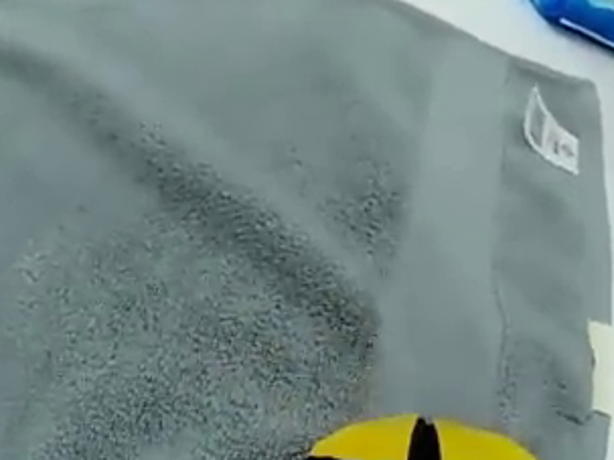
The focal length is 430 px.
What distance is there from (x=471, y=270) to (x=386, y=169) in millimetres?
49

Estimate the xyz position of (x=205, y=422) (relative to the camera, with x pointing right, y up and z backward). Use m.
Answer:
(-0.030, -0.051, -0.105)

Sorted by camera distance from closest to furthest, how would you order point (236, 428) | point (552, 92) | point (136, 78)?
point (236, 428)
point (136, 78)
point (552, 92)

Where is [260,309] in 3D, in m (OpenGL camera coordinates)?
(-0.014, -0.023, -0.123)

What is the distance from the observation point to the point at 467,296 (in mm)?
134

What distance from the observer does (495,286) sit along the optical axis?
137 millimetres

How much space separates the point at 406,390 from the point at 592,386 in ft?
0.236

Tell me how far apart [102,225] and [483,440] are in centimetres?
12.5

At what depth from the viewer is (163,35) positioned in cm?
17.5

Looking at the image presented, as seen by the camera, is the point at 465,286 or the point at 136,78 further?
the point at 136,78

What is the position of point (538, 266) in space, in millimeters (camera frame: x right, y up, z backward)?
(87, -15, -145)

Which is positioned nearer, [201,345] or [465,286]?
[201,345]

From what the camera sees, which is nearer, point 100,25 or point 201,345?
point 201,345

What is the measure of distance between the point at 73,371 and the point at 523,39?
303 mm

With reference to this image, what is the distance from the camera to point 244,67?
0.172m

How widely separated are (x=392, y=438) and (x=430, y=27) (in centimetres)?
21.3

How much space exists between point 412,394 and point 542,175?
12.0cm

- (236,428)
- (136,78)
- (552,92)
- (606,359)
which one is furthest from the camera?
(552,92)

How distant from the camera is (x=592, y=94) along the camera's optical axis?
0.720ft

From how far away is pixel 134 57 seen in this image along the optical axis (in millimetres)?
164

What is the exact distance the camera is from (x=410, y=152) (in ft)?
0.538

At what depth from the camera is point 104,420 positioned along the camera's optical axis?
100 millimetres

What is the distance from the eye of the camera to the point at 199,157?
14.4 centimetres
